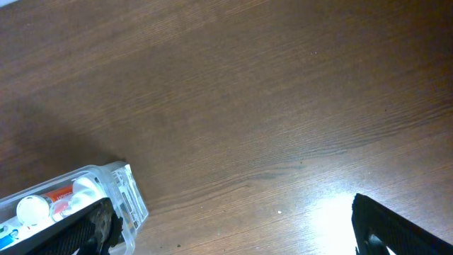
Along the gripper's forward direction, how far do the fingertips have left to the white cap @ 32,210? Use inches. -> 4.6 in
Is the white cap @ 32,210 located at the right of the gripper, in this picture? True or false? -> False
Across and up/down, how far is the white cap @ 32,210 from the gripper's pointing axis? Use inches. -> 8.3 in to the left, 4.6 in down
